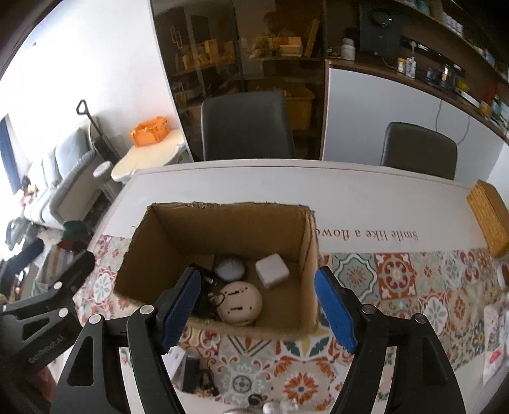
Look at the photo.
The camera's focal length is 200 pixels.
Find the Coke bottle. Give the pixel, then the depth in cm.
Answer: There isn't a Coke bottle in this view.
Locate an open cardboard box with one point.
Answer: 153,255
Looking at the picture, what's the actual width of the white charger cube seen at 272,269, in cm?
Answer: 4.7 cm or so.
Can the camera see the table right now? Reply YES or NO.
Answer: YES.
